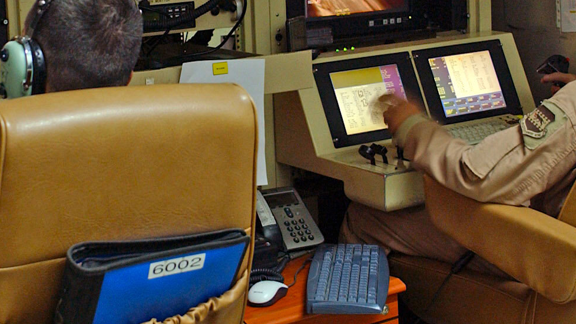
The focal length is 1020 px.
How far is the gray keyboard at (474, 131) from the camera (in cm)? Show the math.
Edges: (450, 133), (511, 125)
Physical size across the line of sight: about 19.4 cm
Size in pixels = sqrt((511 - 450)^2 + (133 - 125)^2) = 62 px
Distance from the camera = focal length * physical size / size in pixels = 1020 * 19.4 / 62 = 319.2 cm
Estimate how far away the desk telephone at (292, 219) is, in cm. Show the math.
Edges: (276, 187), (308, 249)
Physical size across the line of sight: about 20.4 cm
Size in pixels = sqrt((308 - 276)^2 + (249 - 187)^2) = 70 px
Distance from the camera = focal length * physical size / size in pixels = 1020 * 20.4 / 70 = 297.3 cm
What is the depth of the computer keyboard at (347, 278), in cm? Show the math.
Edges: (307, 278), (389, 278)
Physical size across the line of sight: about 20.5 cm
Size in pixels = 389 - 307 = 82 px
Distance from the camera = focal length * physical size / size in pixels = 1020 * 20.5 / 82 = 255.0 cm
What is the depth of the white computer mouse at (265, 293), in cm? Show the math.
Edges: (248, 293), (286, 293)
Physical size across the line of sight: about 9.4 cm
Size in pixels = 286 - 248 = 38 px
Distance from the camera = focal length * physical size / size in pixels = 1020 * 9.4 / 38 = 252.3 cm
